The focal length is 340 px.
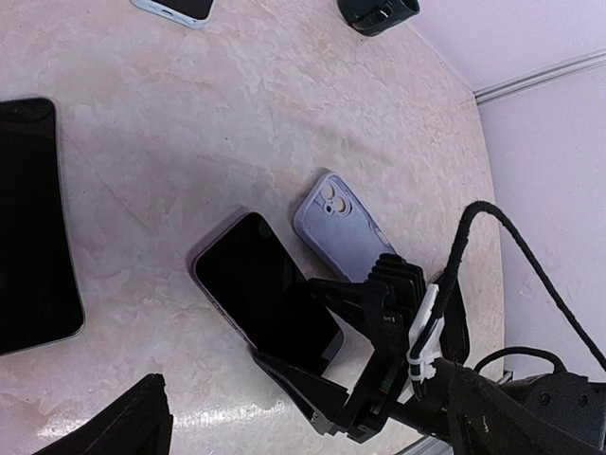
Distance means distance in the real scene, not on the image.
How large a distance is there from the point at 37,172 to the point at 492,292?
718 millimetres

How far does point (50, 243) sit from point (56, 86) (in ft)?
0.348

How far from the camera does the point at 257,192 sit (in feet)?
0.867

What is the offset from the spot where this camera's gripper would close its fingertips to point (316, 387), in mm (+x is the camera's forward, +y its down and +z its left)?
(102, 50, -7)

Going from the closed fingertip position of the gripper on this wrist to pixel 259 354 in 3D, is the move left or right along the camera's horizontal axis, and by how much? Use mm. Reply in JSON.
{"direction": "left", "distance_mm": 33}

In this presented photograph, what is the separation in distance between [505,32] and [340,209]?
2.047 feet

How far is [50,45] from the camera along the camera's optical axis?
0.163m

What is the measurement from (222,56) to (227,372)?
0.257m

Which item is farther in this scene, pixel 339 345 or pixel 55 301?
pixel 339 345

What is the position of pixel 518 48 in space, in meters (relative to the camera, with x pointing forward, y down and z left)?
(0.596, -0.422, -0.505)

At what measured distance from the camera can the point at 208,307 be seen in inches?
8.74

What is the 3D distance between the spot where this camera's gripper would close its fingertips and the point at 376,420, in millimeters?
109

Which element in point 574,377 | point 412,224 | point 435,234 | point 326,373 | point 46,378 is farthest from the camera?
point 435,234

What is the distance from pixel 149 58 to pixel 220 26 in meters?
0.085

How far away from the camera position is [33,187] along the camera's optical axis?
0.485 ft

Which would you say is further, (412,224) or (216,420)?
(412,224)

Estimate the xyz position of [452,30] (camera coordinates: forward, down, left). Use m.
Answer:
(0.582, -0.422, -0.317)

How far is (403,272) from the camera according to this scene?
0.517 feet

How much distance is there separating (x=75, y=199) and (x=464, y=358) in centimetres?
52.6

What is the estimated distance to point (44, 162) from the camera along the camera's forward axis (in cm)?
15.4

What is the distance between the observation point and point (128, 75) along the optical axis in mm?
204

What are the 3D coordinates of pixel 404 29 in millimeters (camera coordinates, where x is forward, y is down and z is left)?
(537, -375, -191)

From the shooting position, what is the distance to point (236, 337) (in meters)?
0.232

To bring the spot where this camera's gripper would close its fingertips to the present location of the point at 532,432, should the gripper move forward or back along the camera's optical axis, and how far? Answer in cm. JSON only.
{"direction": "back", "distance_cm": 4.2}

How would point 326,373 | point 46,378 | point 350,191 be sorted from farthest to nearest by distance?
point 350,191
point 326,373
point 46,378

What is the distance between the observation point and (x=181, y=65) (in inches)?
9.20

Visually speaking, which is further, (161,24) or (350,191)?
(350,191)
